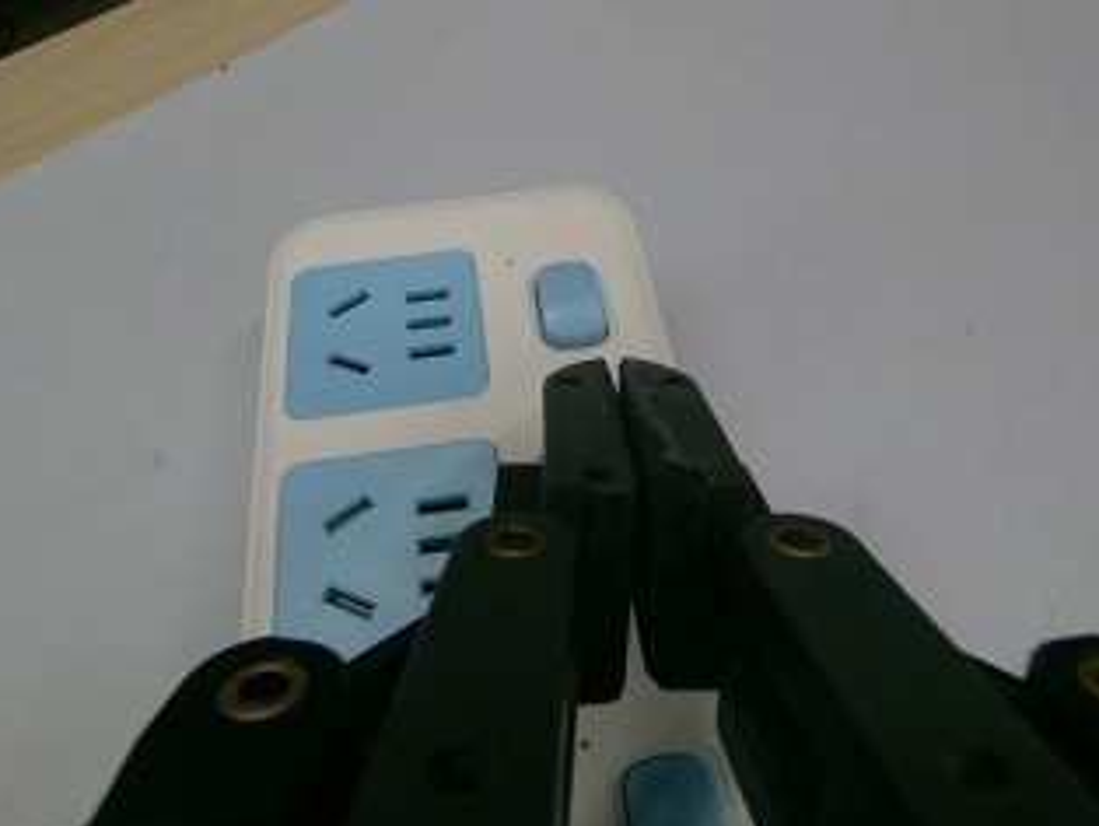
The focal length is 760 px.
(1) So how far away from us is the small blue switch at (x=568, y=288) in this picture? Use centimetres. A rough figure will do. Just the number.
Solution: 14
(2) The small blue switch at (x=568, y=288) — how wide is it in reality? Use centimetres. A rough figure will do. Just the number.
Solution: 1
